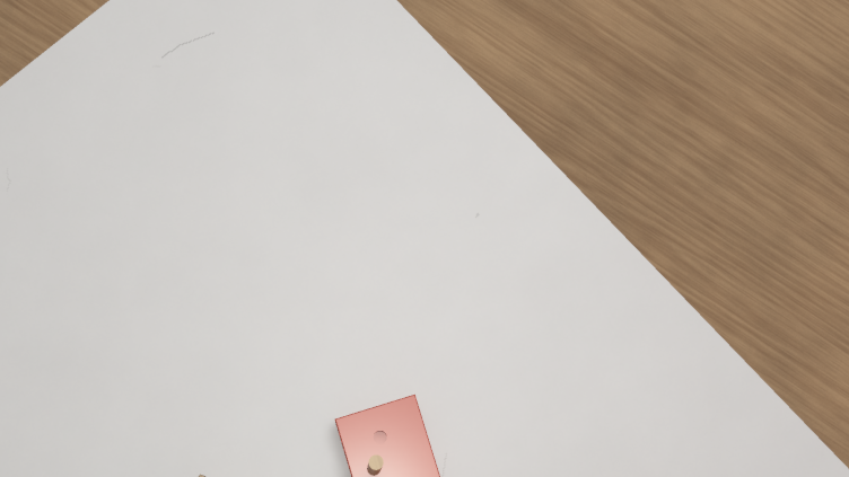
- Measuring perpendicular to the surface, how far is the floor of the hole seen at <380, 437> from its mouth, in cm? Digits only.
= 0.4
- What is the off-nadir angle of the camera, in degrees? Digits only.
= 12
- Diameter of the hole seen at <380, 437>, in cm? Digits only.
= 0.6
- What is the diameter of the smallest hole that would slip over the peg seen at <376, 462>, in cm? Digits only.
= 0.6
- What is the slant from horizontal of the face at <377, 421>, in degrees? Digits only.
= 0
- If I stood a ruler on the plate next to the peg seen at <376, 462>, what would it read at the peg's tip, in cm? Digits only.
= 5.7
